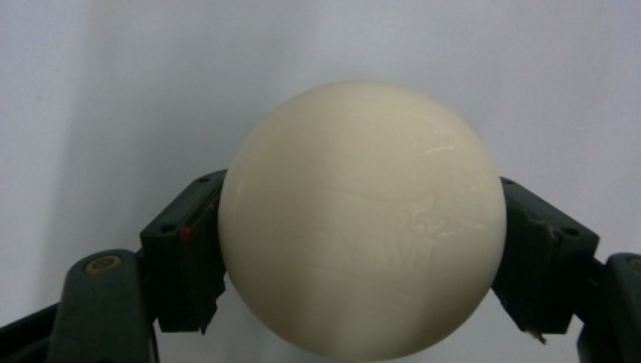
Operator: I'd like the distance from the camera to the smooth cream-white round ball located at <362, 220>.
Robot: 67mm.
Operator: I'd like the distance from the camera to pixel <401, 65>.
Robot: 113mm.
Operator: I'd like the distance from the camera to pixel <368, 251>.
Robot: 68mm.
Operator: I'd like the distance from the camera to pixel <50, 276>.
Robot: 123mm.
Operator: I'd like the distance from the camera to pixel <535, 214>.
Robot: 74mm.
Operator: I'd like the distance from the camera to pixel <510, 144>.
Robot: 115mm.
